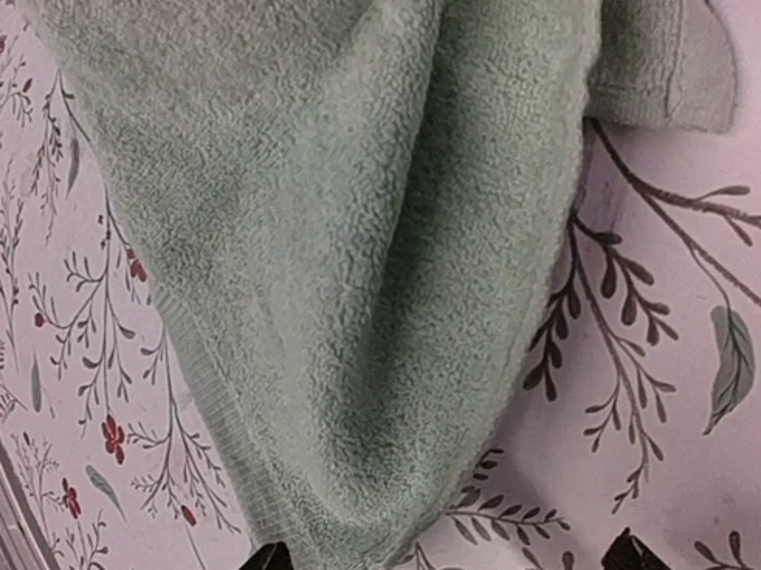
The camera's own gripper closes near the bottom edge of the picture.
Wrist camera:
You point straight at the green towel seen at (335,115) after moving 1 inch left and 3 inches up.
